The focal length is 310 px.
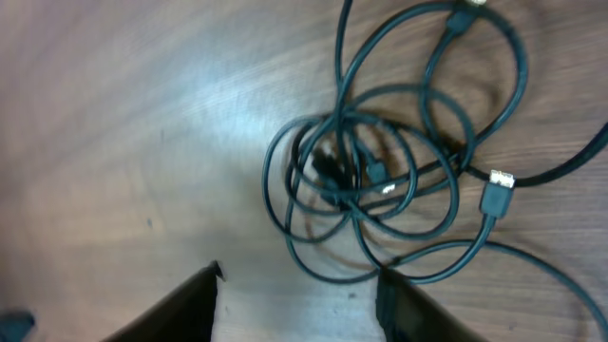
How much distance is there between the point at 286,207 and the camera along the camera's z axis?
0.30m

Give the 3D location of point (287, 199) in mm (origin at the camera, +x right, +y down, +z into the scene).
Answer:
(-13, 29, 301)

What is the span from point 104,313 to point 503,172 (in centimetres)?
61.4

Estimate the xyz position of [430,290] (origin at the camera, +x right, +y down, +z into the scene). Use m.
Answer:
(0.108, 0.100, 0.256)

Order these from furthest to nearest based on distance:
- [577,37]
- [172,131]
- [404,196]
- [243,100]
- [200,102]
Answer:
[172,131] → [200,102] → [243,100] → [404,196] → [577,37]

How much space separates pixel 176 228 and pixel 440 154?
1.036 feet

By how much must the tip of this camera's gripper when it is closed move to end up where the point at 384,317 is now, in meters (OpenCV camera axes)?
(0.024, 0.008, -0.007)

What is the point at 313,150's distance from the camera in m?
0.27

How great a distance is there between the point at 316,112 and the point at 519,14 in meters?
0.15

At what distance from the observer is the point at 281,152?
0.958 feet

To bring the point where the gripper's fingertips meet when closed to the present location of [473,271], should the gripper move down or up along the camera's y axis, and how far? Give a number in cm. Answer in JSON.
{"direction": "down", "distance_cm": 4.4}

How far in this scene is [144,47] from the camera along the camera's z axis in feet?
1.12

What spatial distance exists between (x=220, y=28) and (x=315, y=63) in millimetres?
106

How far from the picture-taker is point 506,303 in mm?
232

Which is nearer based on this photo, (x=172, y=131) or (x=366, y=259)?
(x=366, y=259)

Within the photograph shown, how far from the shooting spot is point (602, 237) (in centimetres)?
19.8

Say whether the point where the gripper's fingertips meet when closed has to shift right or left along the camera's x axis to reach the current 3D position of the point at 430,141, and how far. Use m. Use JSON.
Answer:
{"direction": "right", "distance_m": 0.095}

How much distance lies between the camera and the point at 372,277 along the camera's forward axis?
0.28 meters

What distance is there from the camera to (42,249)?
572 millimetres

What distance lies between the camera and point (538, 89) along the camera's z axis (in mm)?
196

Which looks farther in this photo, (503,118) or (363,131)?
(363,131)

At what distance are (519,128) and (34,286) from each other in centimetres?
85.0

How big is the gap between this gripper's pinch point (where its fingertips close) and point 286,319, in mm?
273

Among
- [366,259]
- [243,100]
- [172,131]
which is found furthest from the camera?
[172,131]

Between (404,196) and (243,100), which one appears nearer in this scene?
(404,196)

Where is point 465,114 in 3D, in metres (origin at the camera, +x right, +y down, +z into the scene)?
(0.116, -0.039, 0.217)

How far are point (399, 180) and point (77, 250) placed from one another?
0.54 meters
